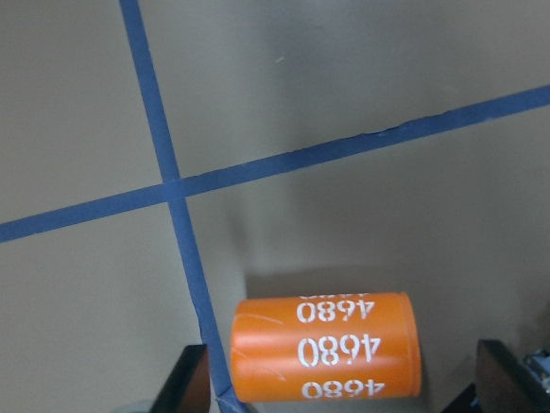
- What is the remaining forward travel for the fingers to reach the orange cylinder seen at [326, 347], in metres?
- 0.024 metres
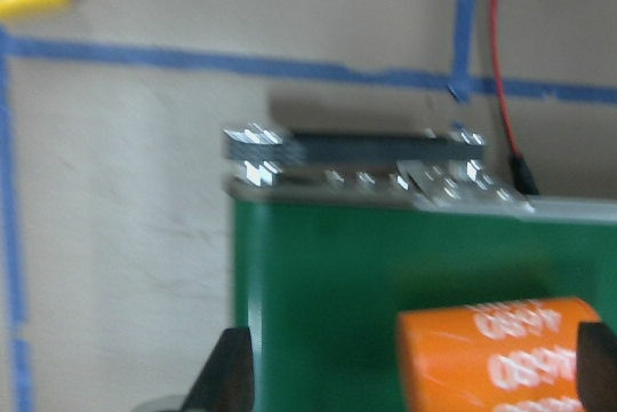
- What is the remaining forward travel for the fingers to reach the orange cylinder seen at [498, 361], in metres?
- 0.049 metres
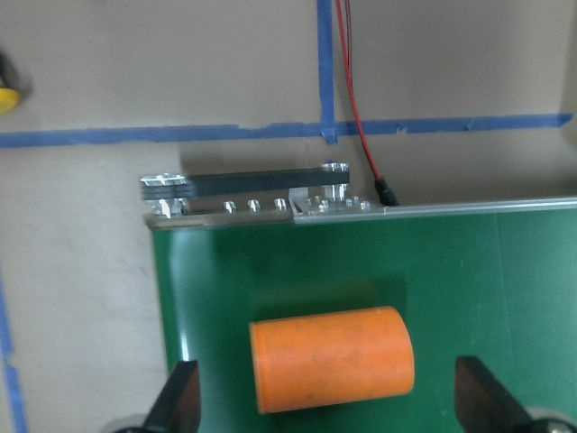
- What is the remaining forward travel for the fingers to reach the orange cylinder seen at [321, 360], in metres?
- 0.054 metres
